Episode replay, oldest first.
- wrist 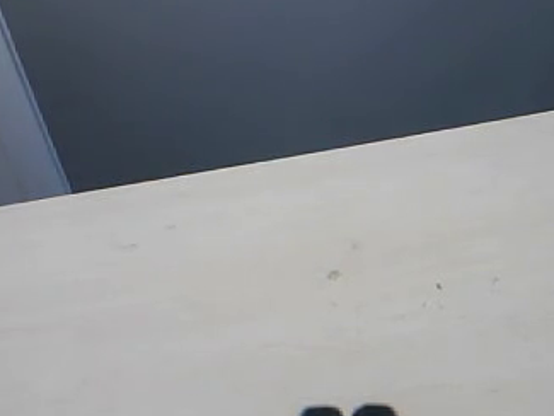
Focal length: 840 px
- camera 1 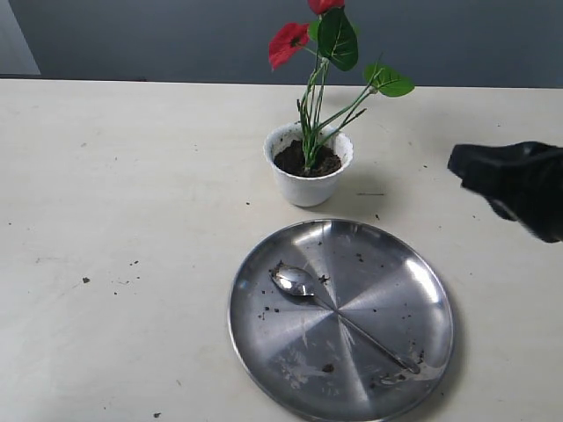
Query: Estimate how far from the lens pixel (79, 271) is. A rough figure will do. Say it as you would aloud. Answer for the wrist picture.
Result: sixty-two centimetres
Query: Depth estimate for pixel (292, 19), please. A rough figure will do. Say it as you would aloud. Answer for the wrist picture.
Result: one hundred centimetres
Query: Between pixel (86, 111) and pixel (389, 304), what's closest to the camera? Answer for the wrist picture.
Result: pixel (389, 304)
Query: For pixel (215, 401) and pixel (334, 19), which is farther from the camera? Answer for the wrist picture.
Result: pixel (334, 19)
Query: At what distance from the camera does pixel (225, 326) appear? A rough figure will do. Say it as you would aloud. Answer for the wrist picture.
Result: fifty-one centimetres
